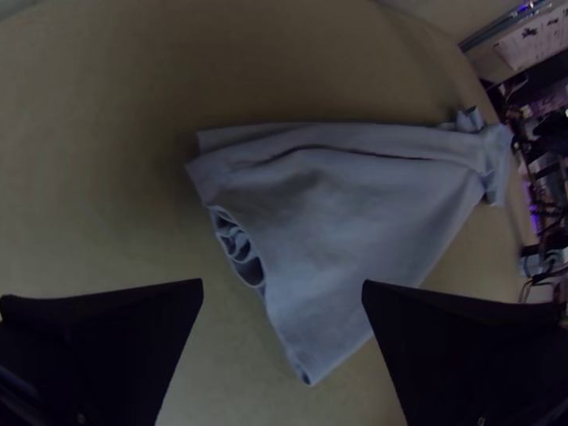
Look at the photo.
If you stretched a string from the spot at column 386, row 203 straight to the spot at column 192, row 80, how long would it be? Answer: About 20.3 centimeters.
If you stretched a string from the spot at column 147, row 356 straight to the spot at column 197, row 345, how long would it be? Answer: About 11.7 centimeters.
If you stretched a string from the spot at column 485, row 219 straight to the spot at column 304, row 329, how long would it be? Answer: About 41.3 centimeters.
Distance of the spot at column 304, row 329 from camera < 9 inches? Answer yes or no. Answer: yes
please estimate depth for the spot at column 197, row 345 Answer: That's 16.5 centimeters.
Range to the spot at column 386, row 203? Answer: 24.0 centimeters.
